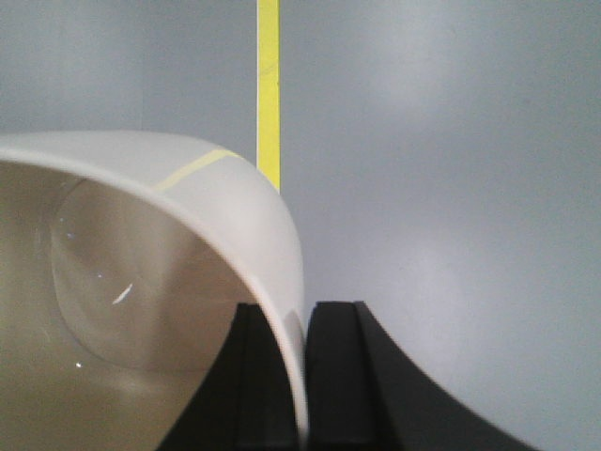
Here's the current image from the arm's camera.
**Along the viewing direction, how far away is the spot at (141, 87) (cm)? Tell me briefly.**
Relative to the camera, the spot at (141, 87) sits at a depth of 124.5 cm.

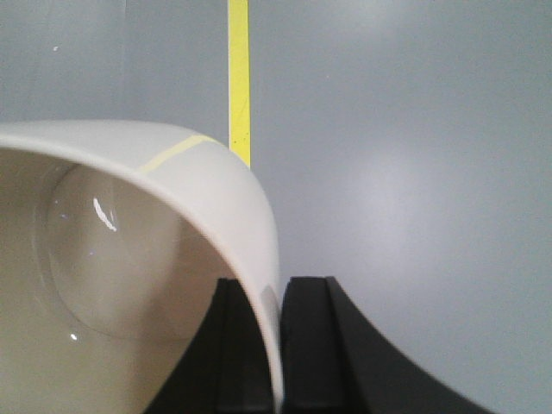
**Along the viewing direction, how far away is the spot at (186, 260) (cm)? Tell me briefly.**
Relative to the camera, the spot at (186, 260) sits at a depth of 16.9 cm.

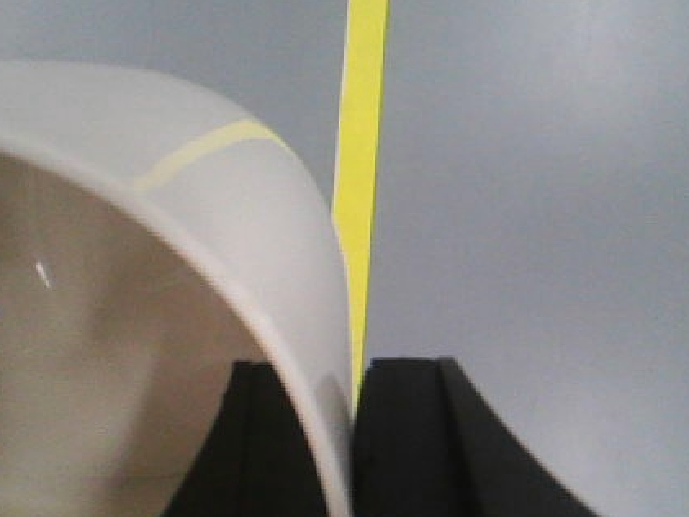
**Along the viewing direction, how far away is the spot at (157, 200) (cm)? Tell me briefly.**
Relative to the camera, the spot at (157, 200) sits at a depth of 8.3 cm.

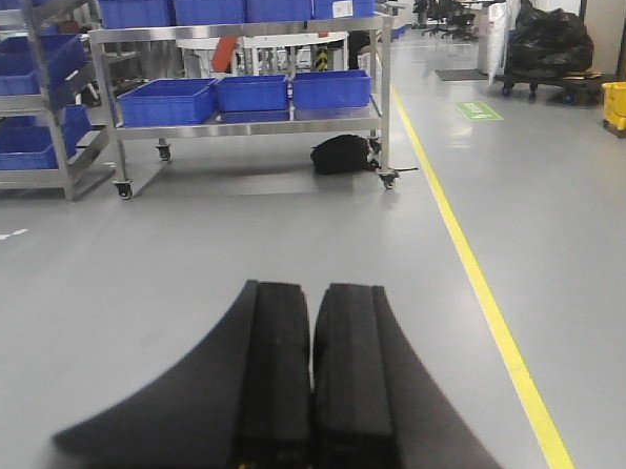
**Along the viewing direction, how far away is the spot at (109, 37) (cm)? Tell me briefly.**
Relative to the camera, the spot at (109, 37) sits at a depth of 240.0 cm.

